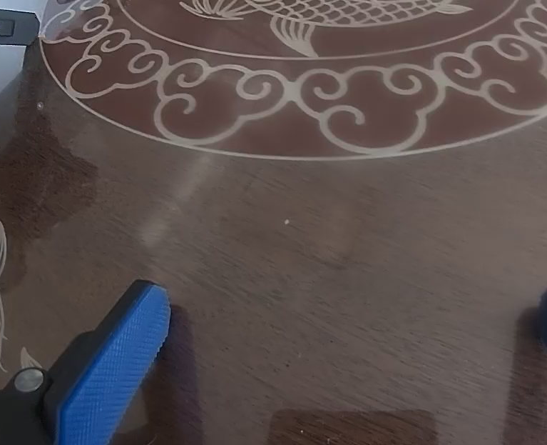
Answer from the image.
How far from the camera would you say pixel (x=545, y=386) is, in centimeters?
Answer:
Looks like 9.7 centimeters.
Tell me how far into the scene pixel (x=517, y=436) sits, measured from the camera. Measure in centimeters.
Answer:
Looks like 9.2 centimeters.
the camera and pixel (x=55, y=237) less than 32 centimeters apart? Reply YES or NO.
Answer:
YES
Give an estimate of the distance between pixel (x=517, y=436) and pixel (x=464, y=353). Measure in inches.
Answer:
That's roughly 1.1 inches.
